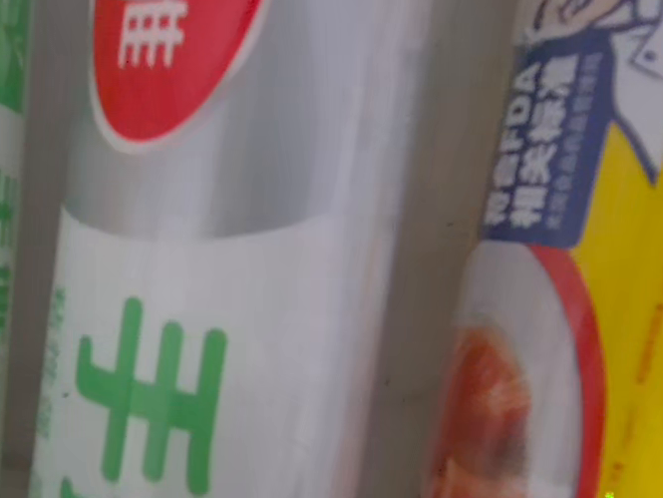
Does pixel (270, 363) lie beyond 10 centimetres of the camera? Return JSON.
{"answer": false}
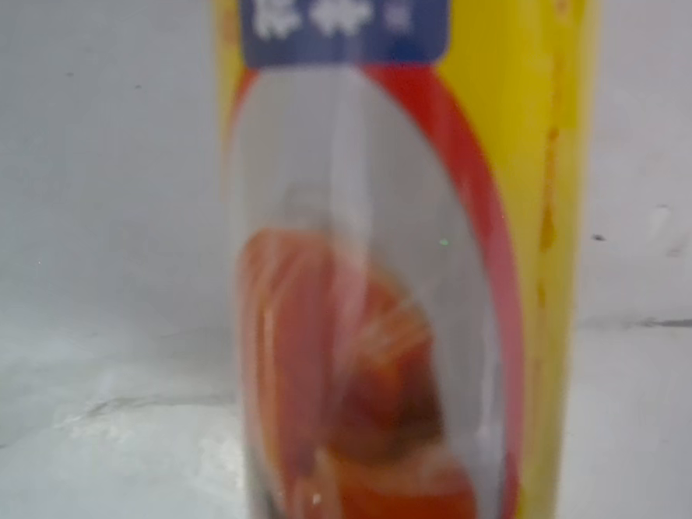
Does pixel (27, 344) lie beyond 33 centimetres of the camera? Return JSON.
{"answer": false}
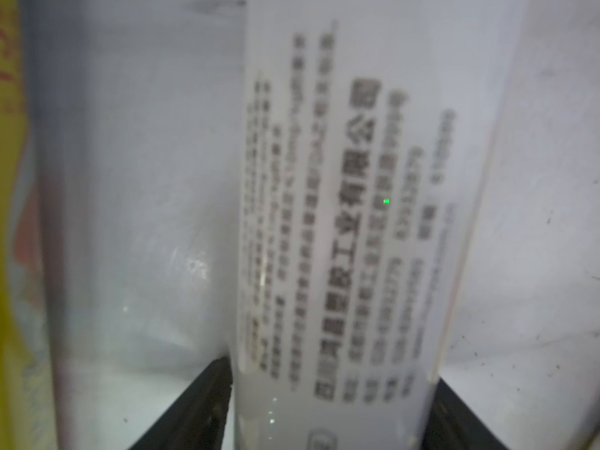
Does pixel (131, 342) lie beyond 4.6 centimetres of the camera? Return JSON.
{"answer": true}
